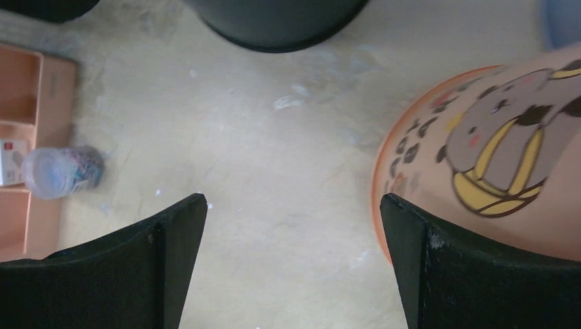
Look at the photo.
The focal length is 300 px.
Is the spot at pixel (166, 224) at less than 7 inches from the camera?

yes

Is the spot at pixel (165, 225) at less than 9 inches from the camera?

yes

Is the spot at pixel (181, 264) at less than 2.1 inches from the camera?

no

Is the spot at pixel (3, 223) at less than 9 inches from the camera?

no

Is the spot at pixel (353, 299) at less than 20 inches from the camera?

yes

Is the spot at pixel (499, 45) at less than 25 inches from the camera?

yes

